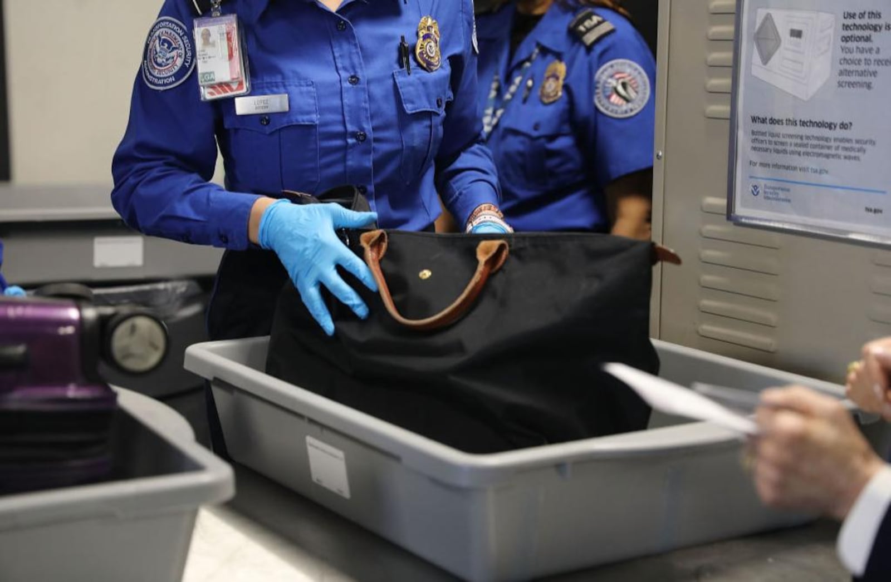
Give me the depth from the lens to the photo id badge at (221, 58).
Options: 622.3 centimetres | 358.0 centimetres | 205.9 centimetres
205.9 centimetres
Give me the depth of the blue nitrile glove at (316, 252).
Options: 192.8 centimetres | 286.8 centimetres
192.8 centimetres
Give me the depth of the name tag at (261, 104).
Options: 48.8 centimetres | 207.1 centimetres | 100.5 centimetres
207.1 centimetres
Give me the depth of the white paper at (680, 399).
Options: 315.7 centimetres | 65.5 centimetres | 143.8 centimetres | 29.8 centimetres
143.8 centimetres
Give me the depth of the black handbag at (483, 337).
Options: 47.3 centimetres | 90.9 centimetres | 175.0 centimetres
175.0 centimetres
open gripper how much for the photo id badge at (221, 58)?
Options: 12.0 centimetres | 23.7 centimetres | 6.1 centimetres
6.1 centimetres
